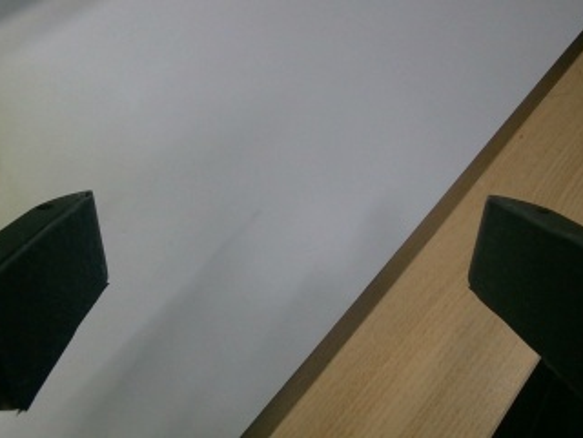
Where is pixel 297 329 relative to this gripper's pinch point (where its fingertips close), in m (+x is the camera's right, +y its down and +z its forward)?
(0.001, 0.032, 0.012)

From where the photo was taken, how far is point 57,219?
0.07 m

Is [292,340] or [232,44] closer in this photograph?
[292,340]

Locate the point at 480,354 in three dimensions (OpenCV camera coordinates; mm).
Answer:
(65, 47, 142)

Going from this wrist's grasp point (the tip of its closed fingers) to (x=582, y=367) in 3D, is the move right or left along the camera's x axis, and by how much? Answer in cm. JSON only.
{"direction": "right", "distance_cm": 4.7}

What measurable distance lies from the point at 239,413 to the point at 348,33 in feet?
0.56

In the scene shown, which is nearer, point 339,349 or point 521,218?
point 521,218

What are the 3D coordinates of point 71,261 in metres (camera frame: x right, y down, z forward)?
(-0.045, 0.009, 0.077)

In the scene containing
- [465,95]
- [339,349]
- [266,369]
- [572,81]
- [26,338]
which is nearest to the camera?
[26,338]

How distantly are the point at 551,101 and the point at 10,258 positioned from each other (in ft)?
0.76

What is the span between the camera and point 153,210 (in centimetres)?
14.0

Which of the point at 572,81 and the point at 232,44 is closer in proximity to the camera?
the point at 232,44

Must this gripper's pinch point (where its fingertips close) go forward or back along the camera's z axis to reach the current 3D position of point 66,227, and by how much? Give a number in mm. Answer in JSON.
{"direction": "back", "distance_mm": 37}

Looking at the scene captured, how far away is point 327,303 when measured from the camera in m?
0.13

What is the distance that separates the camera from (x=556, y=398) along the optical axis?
0.14 m

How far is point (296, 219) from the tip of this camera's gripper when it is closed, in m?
0.03

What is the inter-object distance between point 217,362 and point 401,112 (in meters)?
0.12

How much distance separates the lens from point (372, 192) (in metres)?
0.15

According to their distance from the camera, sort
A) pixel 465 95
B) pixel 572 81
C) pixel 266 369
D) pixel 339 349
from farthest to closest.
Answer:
pixel 572 81 → pixel 465 95 → pixel 339 349 → pixel 266 369

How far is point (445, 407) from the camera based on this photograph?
13.2cm

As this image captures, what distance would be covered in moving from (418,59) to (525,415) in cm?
14.8

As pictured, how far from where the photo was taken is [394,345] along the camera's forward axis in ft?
0.46

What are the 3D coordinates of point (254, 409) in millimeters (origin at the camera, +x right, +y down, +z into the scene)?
(-11, 54, 112)

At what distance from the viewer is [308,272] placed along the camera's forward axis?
0.435ft

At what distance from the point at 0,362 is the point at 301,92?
0.480 feet

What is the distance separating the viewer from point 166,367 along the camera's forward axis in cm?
11.6

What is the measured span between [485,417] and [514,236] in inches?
3.18
